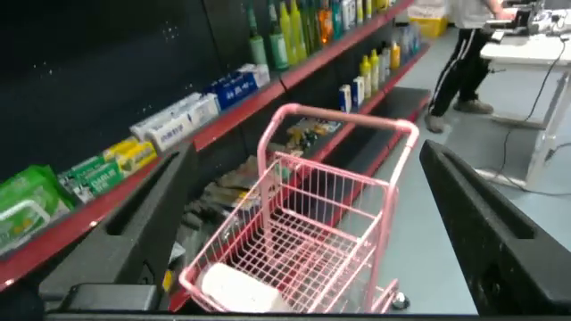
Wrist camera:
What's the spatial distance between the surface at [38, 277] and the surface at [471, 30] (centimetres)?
213.8 cm
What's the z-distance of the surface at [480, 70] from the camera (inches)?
69.3 in
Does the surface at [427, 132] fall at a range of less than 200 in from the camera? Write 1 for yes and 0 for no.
1
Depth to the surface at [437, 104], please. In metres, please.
1.833 m
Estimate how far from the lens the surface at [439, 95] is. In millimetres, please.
1817 mm
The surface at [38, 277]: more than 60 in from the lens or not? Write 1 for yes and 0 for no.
0
